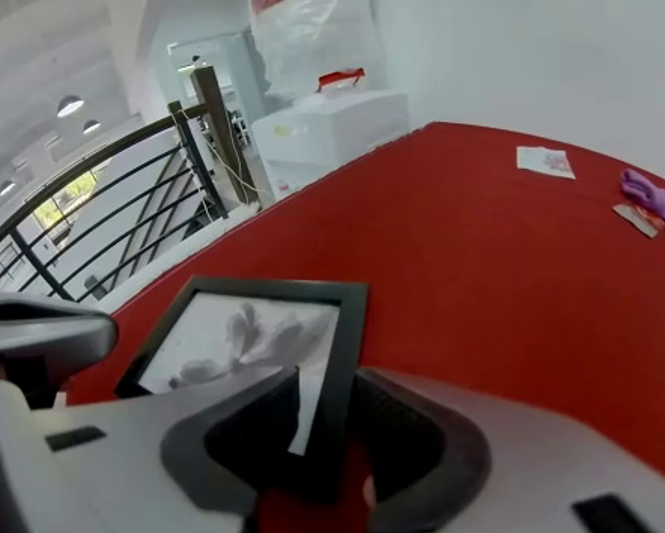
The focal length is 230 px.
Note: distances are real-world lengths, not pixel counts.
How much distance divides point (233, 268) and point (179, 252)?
6.254 ft

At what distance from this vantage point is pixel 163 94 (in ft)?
7.806

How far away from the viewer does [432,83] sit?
435mm

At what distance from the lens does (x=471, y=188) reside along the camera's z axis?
0.762 feet

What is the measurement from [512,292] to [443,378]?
79 millimetres

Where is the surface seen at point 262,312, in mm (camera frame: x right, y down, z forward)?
(-46, 31, 145)

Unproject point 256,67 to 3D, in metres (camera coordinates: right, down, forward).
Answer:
(-1.454, -3.893, 3.397)

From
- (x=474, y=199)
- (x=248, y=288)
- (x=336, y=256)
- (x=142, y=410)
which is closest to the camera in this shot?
(x=142, y=410)

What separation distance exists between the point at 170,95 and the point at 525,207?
14.228ft

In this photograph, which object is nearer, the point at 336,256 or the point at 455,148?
the point at 336,256

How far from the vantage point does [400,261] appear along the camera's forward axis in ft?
0.564

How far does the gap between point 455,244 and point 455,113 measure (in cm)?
49.0

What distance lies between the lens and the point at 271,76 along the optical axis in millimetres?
390

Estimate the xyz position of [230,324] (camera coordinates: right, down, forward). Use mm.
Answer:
(-67, 39, 141)

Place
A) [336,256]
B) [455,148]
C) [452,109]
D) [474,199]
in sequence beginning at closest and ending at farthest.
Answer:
[336,256]
[474,199]
[455,148]
[452,109]

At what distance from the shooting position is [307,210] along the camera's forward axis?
257mm

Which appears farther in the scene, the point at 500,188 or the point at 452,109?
the point at 452,109

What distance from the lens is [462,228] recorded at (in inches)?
7.31

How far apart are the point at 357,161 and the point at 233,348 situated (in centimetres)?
33.2

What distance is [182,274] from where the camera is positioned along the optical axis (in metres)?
0.208

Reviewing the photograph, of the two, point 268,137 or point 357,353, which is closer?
point 357,353

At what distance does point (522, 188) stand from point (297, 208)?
27.2cm

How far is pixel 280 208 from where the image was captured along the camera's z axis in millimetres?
273
